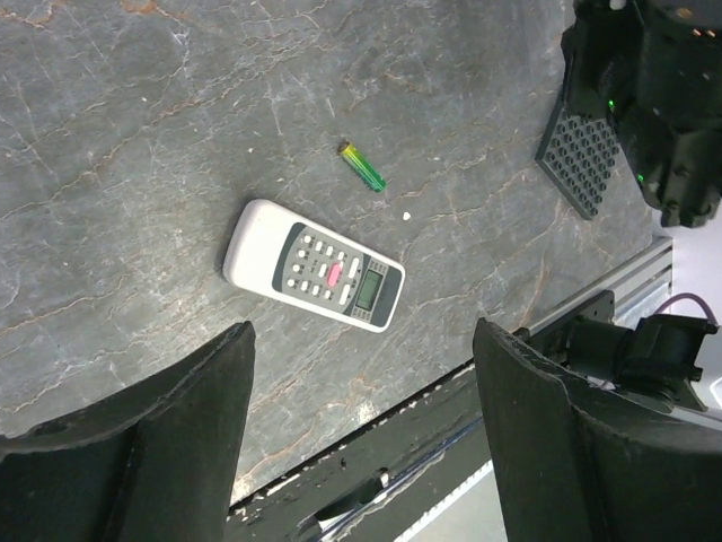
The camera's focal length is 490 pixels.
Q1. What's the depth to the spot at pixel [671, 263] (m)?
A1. 0.734

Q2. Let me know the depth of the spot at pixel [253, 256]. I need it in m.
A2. 0.285

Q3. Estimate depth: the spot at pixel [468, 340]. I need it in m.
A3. 0.449

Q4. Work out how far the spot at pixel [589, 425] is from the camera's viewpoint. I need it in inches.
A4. 2.9

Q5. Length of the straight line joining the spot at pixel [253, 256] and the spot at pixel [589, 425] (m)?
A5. 0.235

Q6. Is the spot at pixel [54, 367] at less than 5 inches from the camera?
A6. no

